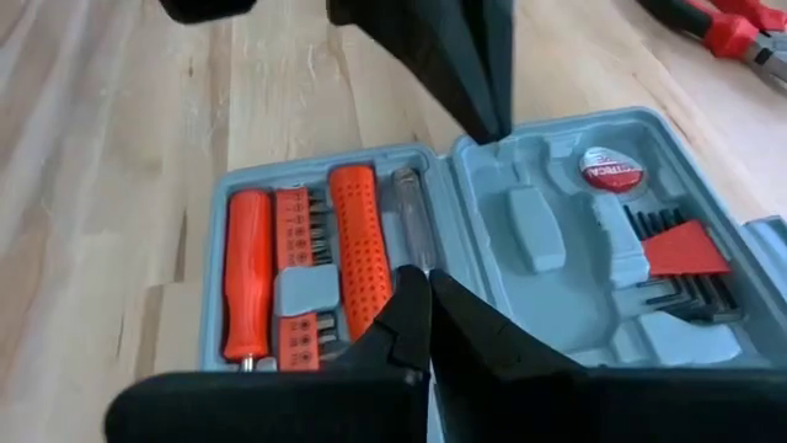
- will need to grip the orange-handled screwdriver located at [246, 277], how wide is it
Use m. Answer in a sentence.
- To grasp the orange-handled screwdriver located at [246, 277], the gripper must open about 0.023m.
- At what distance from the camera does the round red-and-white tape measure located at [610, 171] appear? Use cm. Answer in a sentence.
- From the viewpoint of this photo, the round red-and-white tape measure located at [610, 171] is 21.9cm away.
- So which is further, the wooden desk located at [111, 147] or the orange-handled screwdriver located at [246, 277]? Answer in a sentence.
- In this photo, of the wooden desk located at [111, 147] and the orange-handled screwdriver located at [246, 277], the more distant one is the wooden desk.
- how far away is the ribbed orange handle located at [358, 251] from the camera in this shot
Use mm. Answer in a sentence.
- From the viewpoint of this photo, the ribbed orange handle located at [358, 251] is 195mm away.
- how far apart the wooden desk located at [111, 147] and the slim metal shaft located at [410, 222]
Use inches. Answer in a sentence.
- The 3D distance between the wooden desk located at [111, 147] and the slim metal shaft located at [410, 222] comes to 8.4in.
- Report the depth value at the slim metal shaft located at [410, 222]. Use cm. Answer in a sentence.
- The slim metal shaft located at [410, 222] lies at roughly 20.2cm from the camera.
